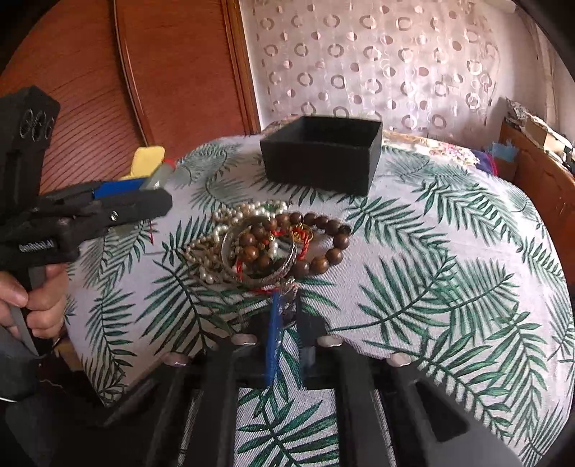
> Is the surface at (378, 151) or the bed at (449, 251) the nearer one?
The bed at (449, 251).
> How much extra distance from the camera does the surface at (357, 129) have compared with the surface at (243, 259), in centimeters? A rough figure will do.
About 10 centimeters.
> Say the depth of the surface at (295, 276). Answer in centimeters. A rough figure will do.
About 17 centimeters.
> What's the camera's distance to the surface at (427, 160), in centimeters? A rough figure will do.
About 28 centimeters.
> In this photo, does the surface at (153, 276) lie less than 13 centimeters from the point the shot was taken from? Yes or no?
No.
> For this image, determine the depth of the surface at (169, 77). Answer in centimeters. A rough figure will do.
About 69 centimeters.
